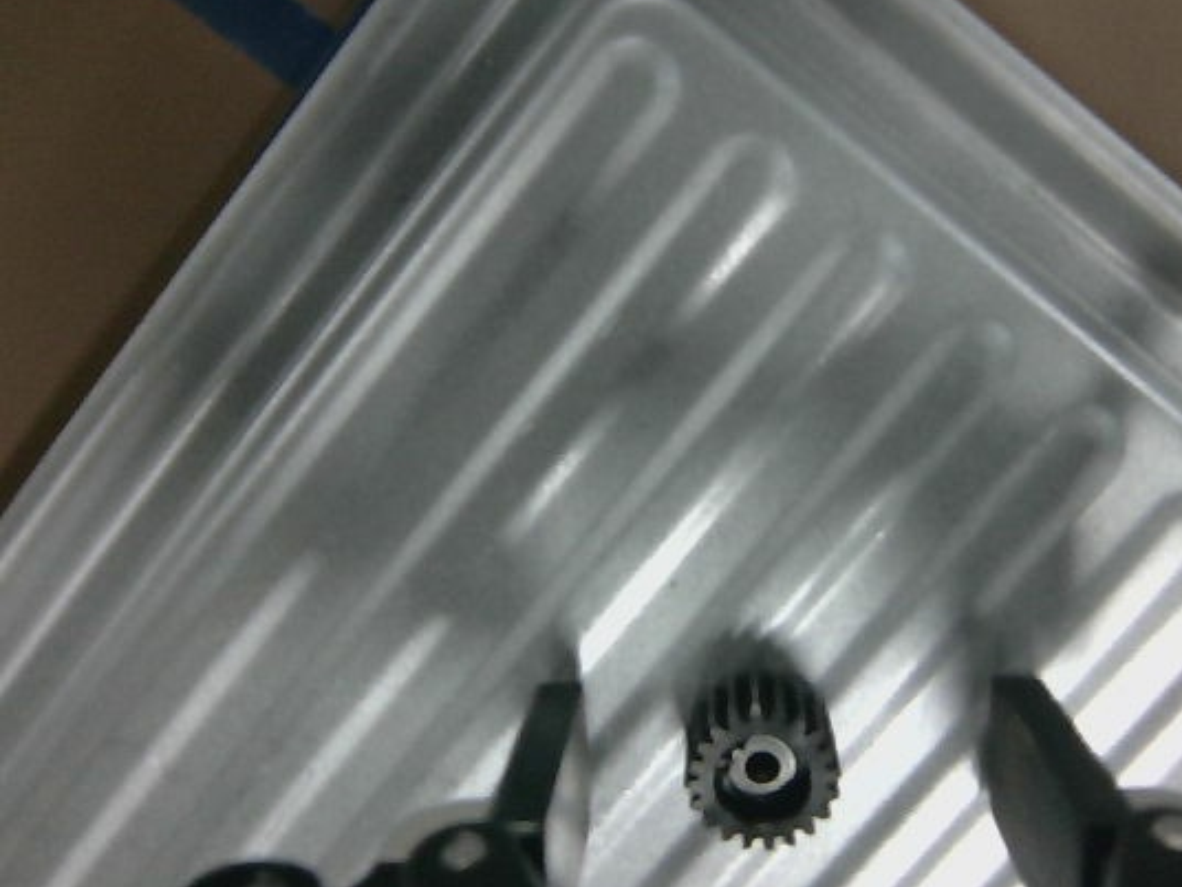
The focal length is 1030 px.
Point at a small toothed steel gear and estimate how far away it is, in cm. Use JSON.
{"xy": [761, 757], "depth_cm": 14.0}
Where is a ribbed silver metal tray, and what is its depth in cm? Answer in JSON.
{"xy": [678, 294], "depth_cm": 14.1}
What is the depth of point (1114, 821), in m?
0.113
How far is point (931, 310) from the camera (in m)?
0.141
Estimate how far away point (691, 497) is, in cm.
14.5
